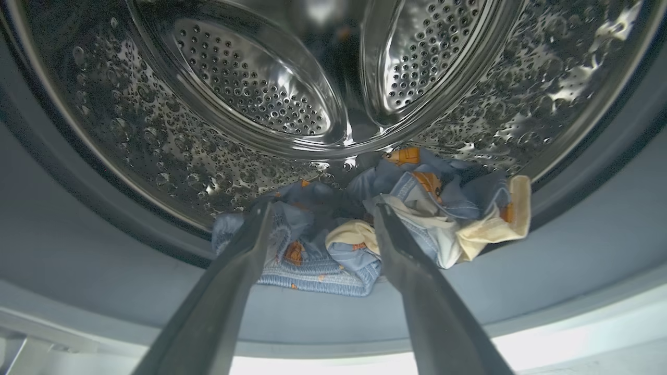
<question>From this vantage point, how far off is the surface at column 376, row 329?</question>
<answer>0.230 m</answer>
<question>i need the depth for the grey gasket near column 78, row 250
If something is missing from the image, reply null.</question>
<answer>0.135 m</answer>
